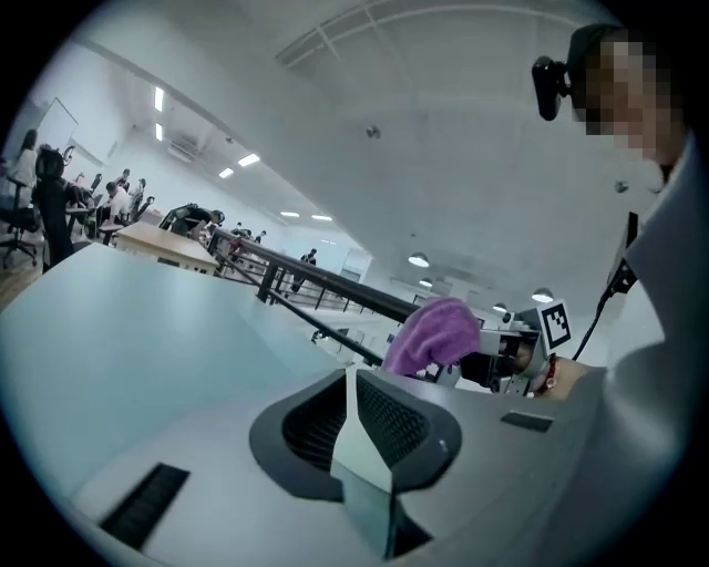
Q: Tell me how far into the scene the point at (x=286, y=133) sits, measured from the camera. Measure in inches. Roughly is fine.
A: Close to 71 inches.
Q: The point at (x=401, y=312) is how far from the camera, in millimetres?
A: About 543 millimetres.
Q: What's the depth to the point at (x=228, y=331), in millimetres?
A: That's 388 millimetres.
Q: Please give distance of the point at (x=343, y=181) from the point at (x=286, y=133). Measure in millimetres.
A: About 1452 millimetres, straight-line.
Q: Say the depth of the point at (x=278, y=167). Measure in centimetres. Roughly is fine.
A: 209 centimetres.
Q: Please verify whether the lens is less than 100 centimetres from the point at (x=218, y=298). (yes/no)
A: yes
